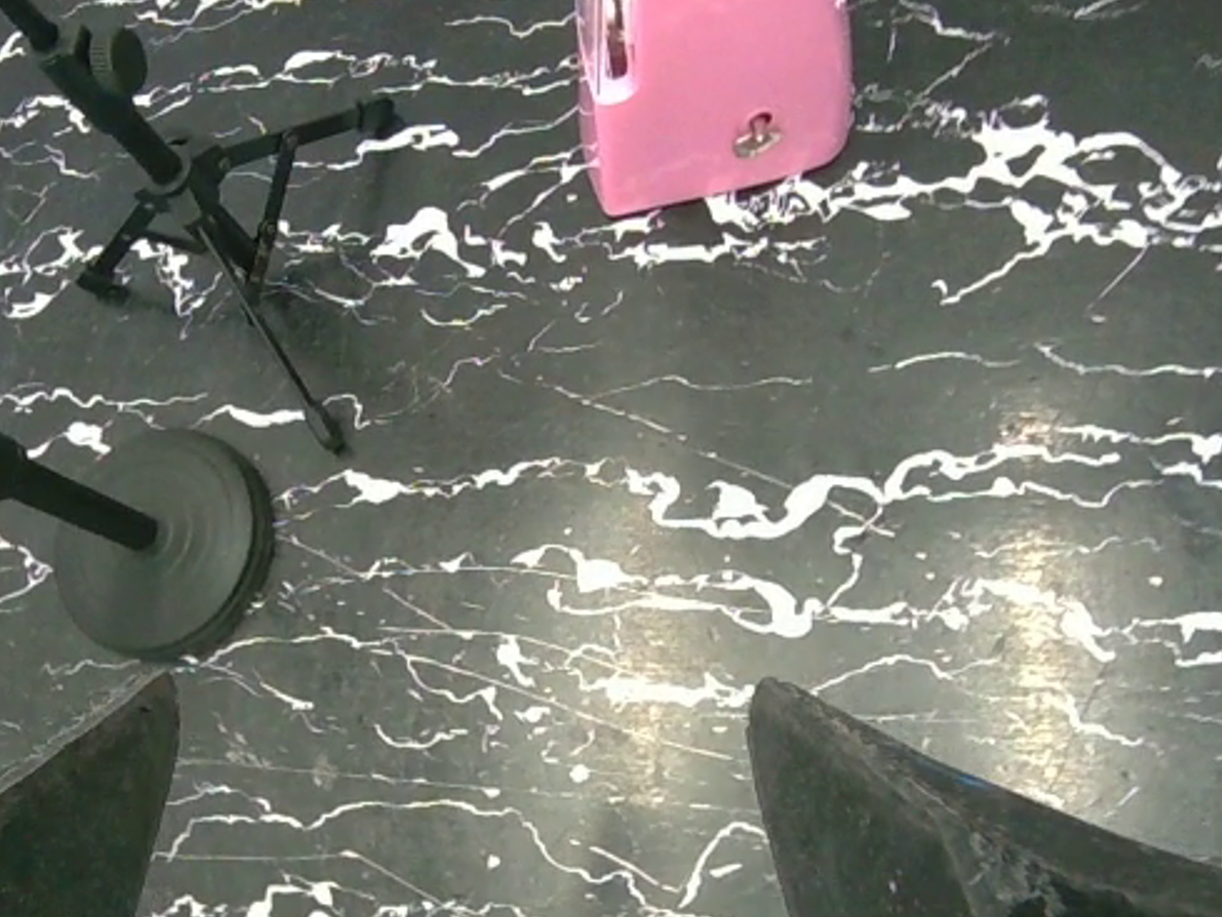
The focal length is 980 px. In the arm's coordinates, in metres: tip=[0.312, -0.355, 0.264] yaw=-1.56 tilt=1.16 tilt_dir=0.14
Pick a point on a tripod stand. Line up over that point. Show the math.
Tripod stand: at (96, 63)
Where the gripper would land: (647, 792)
Gap right in the image ≈ -0.160 m
Gap up in the image ≈ 0.236 m
Image right, in the arm's axes = (cos(yaw), sin(yaw)) = (cos(-1.56), sin(-1.56)) = (0.011, -1.000)
Image up, in the arm's axes = (-sin(yaw), cos(yaw)) = (1.000, 0.011)
Move = gap right * image right + gap up * image up = -0.160 * (0.011, -1.000) + 0.236 * (1.000, 0.011) = (0.234, 0.163) m
Goal = tip + move = (0.312, -0.355) + (0.234, 0.163) = (0.546, -0.192) m
Distance to move = sqrt(0.234^2 + 0.163^2) = 0.285 m
Lined up before the move (within 0.02 m)? 0.285 >= 0.02, so no
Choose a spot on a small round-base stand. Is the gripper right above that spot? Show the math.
Small round-base stand: at (161, 600)
Where the gripper would land: (647, 792)
Gap right in the image ≈ -0.210 m
Gap up in the image ≈ 0.083 m
Image right, in the arm's axes = (cos(yaw), sin(yaw)) = (cos(-1.56), sin(-1.56)) = (0.011, -1.000)
Image up, in the arm's axes = (-sin(yaw), cos(yaw)) = (1.000, 0.011)
Move = gap right * image right + gap up * image up = -0.210 * (0.011, -1.000) + 0.083 * (1.000, 0.011) = (0.081, 0.211) m
Goal = tip + move = (0.312, -0.355) + (0.081, 0.211) = (0.393, -0.144) m
Distance to move = sqrt(0.081^2 + 0.211^2) = 0.226 m
Lined up (within 0.02 m)? 0.226 >= 0.02, so no
